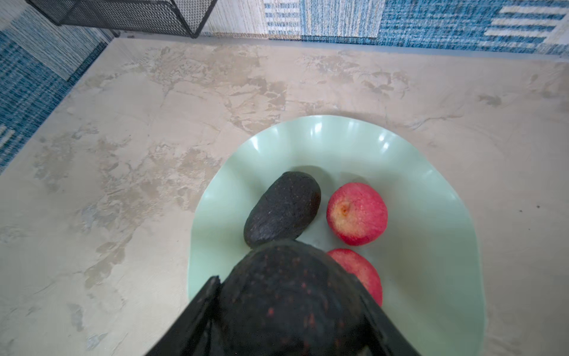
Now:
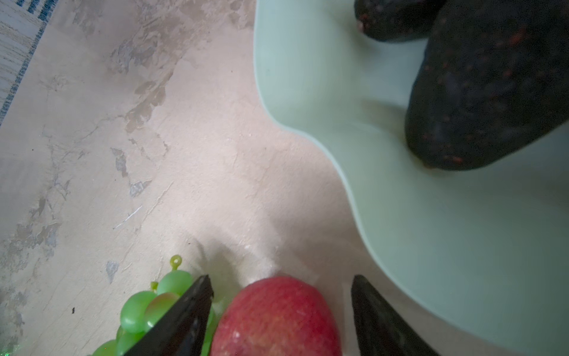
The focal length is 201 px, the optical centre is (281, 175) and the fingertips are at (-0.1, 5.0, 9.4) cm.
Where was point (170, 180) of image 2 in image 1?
[125, 331]
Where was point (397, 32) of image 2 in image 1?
[256, 246]
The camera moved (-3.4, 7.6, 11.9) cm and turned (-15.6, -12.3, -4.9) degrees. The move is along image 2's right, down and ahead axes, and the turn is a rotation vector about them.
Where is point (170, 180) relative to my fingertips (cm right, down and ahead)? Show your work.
Match in image 1: (125, 331)
Lens distortion: small, but non-square pixels can throw off triangulation
Depth ≈ 17.2 cm
Right of the camera = (x - centre x) · depth / focal length = (170 - 281) · 17.2 / 201 = -9.5 cm
Down from the camera = (y - centre y) · depth / focal length = (180 - 175) · 17.2 / 201 = 0.4 cm
From the fingertips = (right, down, depth) - fingertips = (-9.5, 0.4, 17.2) - (-0.1, 5.0, 9.4) = (-9.4, -4.6, 7.8) cm
Between the fingers? no
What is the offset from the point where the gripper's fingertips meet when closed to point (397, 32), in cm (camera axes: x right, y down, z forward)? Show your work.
Match in image 1: (256, 246)
Lens distortion: small, but non-square pixels can throw off triangulation
Depth ≈ 10.0 cm
Right of the camera ≈ 5.8 cm
Down from the camera ≈ -6.7 cm
From the fingertips = (right, down, depth) - fingertips = (5.8, -6.7, 10.0) - (-0.1, 5.0, 9.4) = (5.9, -11.7, 0.6) cm
Between the fingers? no
